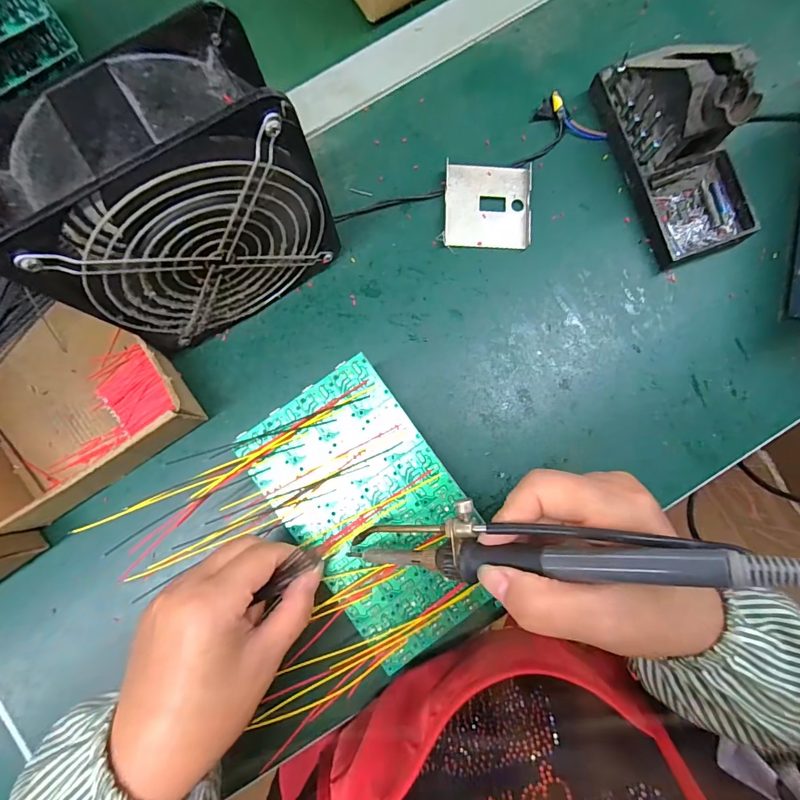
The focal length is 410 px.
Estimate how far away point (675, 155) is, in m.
0.265
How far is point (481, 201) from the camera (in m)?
0.324
